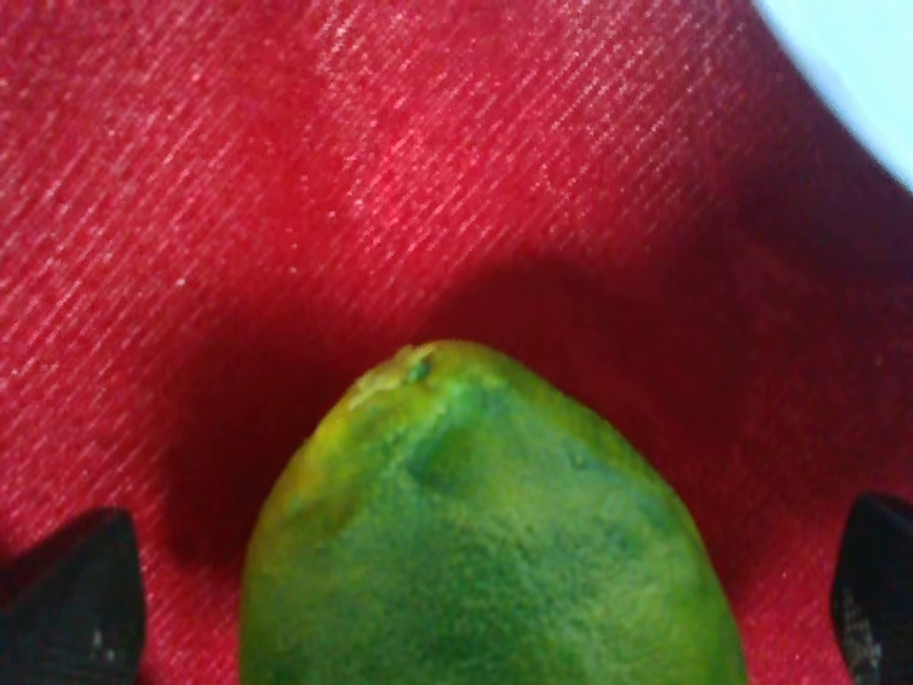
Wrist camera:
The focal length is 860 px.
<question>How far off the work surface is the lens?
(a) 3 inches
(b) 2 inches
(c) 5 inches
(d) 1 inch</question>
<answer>c</answer>
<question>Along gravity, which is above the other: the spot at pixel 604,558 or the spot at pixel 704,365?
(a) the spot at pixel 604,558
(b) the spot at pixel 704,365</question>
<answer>a</answer>
